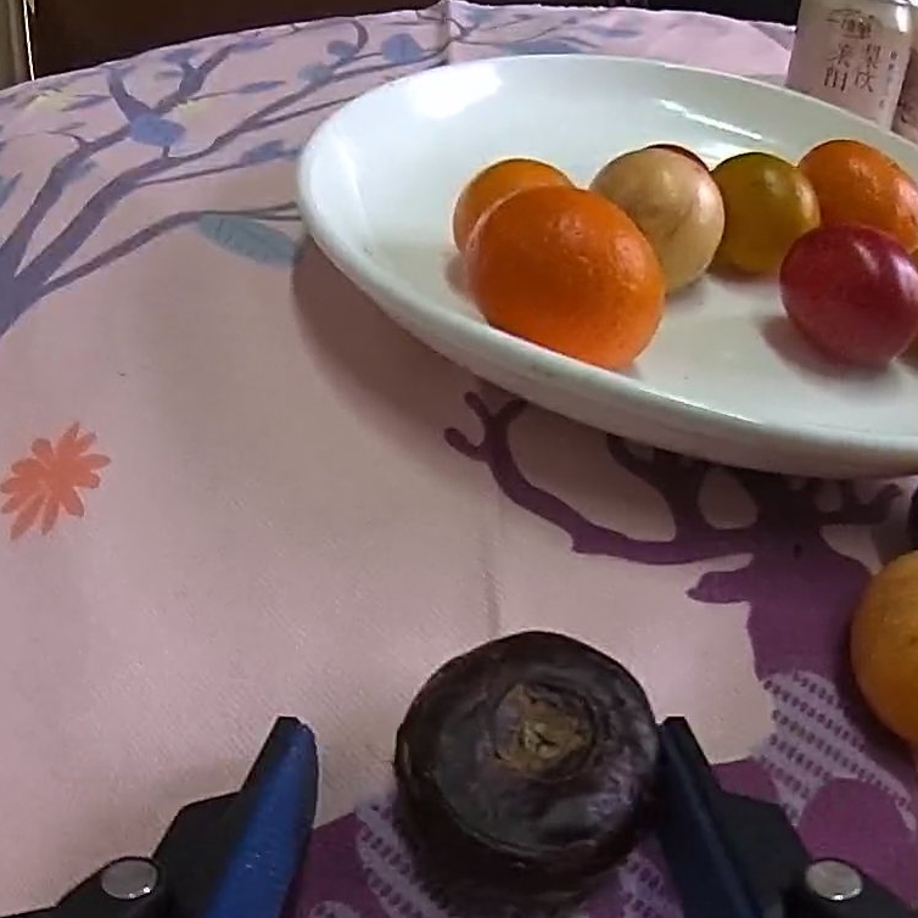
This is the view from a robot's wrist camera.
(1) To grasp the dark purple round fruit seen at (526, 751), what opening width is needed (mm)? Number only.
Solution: 37
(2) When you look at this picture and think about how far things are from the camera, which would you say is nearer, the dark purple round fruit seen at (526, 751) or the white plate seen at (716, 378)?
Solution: dark purple round fruit
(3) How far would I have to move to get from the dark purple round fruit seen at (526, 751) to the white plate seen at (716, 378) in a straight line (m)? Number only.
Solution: 0.117
